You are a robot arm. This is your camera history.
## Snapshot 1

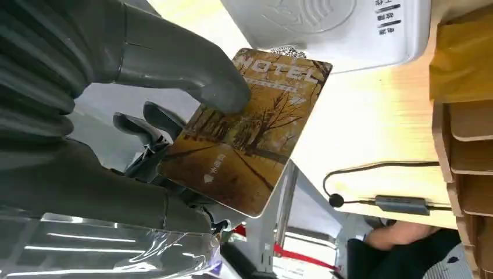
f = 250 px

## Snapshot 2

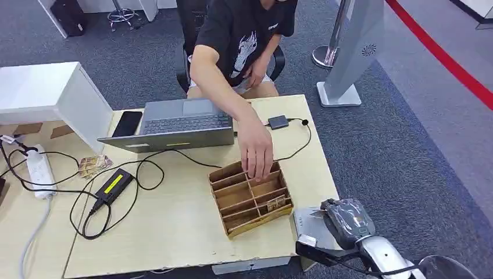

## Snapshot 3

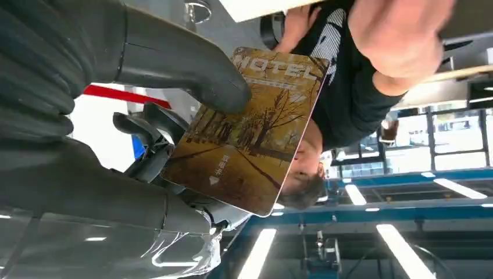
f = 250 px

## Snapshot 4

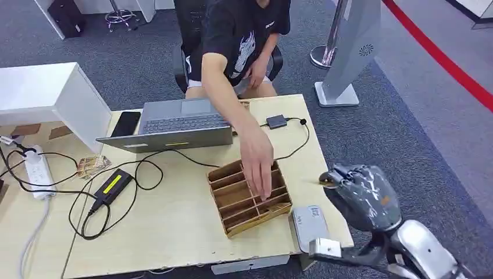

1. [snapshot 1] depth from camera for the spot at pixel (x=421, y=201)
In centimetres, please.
37.6 centimeters
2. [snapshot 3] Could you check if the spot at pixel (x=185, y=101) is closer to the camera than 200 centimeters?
Yes
